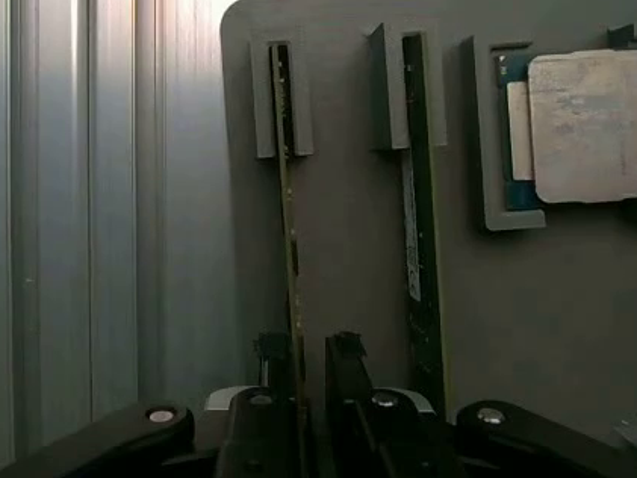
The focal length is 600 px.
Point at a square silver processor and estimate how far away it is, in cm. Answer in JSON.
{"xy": [598, 124], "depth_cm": 16.9}
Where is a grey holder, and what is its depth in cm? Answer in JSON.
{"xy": [543, 312], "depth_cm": 18.2}
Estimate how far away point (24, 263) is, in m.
0.189
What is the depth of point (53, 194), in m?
0.189
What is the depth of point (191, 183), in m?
0.189
